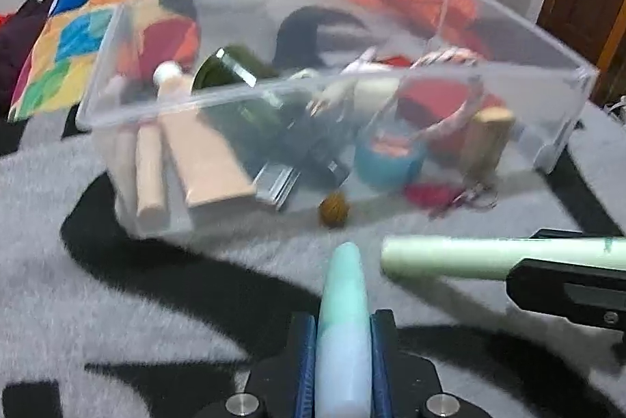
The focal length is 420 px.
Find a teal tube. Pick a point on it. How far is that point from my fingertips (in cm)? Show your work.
Where the fingertips would meet: pixel (344, 327), depth ~ 13.1 cm
Teal tube: pixel (342, 345), depth ~ 10.4 cm
Forward = object depth - fingertip depth = 10.4 - 13.1 = -2.7 cm
Right of the fingertips ~ -0.1 cm
Down from the fingertips ~ -0.3 cm
Straight-line distance = sqrt(forward**2 + right**2 + down**2) = sqrt((-2.7)**2 + (-0.1)**2 + (-0.3)**2) = 2.7 cm
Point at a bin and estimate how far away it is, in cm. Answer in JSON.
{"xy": [516, 105], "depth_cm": 20.0}
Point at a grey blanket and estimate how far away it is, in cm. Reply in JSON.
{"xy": [37, 269], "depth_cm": 15.9}
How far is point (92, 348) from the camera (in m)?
0.14
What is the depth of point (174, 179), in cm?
16.3
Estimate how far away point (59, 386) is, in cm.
12.5
